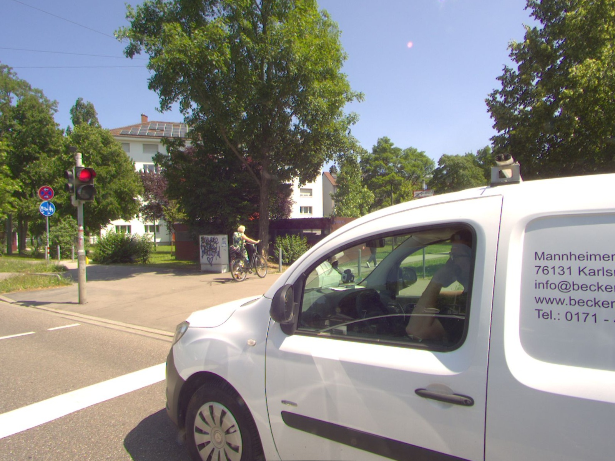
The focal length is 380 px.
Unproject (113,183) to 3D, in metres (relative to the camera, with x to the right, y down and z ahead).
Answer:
(-15.12, -3.53, 29.51)

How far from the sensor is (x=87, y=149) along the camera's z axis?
2916cm

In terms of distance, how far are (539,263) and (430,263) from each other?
437 millimetres

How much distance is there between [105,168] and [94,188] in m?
23.2

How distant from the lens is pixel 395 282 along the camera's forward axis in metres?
3.36

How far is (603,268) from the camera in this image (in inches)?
54.5

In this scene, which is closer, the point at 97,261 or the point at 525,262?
the point at 525,262

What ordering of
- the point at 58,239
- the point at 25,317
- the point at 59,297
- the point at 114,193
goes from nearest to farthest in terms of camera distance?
the point at 25,317
the point at 59,297
the point at 58,239
the point at 114,193

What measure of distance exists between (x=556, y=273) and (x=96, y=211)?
33.0m

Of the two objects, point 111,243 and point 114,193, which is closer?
point 111,243

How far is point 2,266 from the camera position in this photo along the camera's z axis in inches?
651

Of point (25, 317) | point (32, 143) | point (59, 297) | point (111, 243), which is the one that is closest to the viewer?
point (25, 317)

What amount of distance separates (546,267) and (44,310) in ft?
31.4

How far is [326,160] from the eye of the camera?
1750cm

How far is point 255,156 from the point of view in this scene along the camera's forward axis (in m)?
15.6

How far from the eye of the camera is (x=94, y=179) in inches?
339

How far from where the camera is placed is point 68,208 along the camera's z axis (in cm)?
2821

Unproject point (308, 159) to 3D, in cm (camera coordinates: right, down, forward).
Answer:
(3, -266, 1474)

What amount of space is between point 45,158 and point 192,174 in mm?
26070

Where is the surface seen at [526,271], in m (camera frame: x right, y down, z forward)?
(0.85, 0.15, 1.46)

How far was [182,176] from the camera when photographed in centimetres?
1565

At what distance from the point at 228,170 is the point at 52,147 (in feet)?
87.0
